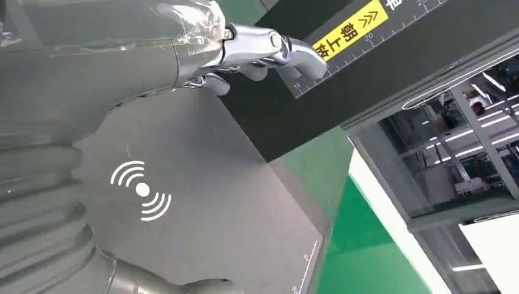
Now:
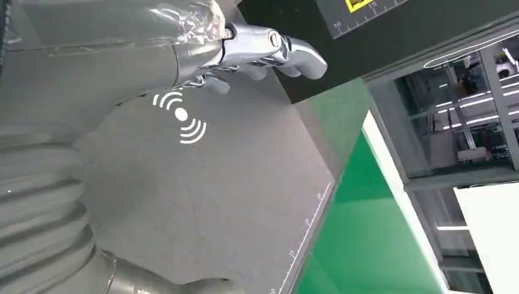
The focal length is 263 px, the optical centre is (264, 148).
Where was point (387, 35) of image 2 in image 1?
[345, 91]
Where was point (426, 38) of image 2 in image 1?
[381, 91]
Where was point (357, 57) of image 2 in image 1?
[321, 113]
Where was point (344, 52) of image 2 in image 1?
[308, 110]
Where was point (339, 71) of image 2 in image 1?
[307, 128]
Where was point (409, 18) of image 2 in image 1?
[361, 74]
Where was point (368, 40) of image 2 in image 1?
[328, 97]
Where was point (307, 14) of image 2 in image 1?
[268, 78]
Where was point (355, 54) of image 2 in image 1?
[319, 111]
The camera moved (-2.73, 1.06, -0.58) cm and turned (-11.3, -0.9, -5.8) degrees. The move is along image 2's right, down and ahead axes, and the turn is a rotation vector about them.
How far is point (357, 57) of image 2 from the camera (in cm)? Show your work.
Match in image 1: (321, 113)
Lens distortion: small
Corrected for the turn = (321, 113) rotated by (11.3, 0.9, 5.8) degrees = (334, 65)
Parallax in x = 334 − 357 = -23 px
Pixels from centre = 334 − 264 = 70 px
Depth = (focal length × move right − pixels from centre × move ahead) ÷ parallax = (263 × (-2.73) − 70 × (-0.58)) ÷ (-23) = (-717.99 − (-40.6)) ÷ (-23) = -677.39 ÷ (-23) = 29.5 cm
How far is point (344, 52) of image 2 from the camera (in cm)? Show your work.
Match in image 1: (308, 110)
Lens distortion: small
Corrected for the turn = (308, 110) rotated by (11.3, 0.9, 5.8) degrees = (321, 60)
Parallax in x = 321 − 344 = -23 px
Pixels from centre = 321 − 264 = 57 px
Depth = (focal length × move right − pixels from centre × move ahead) ÷ parallax = (263 × (-2.73) − 57 × (-0.58)) ÷ (-23) = (-717.99 − (-33.06)) ÷ (-23) = -684.93 ÷ (-23) = 29.8 cm
